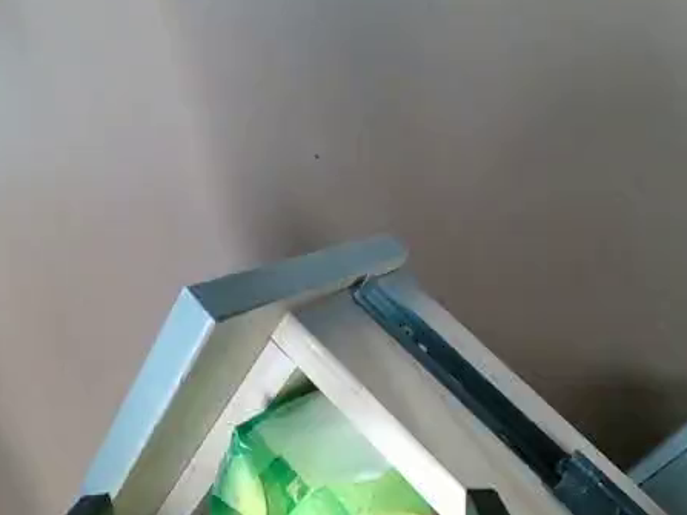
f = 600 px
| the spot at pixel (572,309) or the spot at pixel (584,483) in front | spot at pixel (584,483) |
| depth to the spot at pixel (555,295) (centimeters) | 42 |
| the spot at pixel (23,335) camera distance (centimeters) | 74 |
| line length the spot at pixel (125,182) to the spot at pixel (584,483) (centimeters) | 52 |
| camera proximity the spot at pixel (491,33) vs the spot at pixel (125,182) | spot at pixel (491,33) |
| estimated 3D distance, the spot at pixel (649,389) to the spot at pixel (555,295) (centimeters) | 9 |
